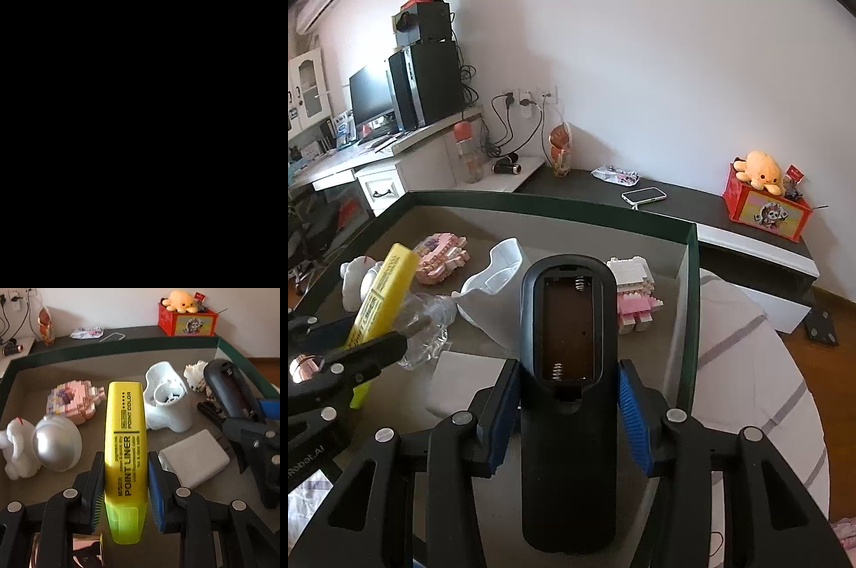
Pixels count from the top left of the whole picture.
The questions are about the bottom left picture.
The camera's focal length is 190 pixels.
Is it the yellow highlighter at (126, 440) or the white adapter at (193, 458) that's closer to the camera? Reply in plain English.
When the yellow highlighter at (126, 440) and the white adapter at (193, 458) are compared by distance to the camera, the closer is the yellow highlighter.

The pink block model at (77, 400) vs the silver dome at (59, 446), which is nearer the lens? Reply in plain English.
In this photo, of the pink block model at (77, 400) and the silver dome at (59, 446), the one closer to the camera is the silver dome.

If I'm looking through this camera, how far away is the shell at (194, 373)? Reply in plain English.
The shell at (194, 373) is at a depth of 21 cm.

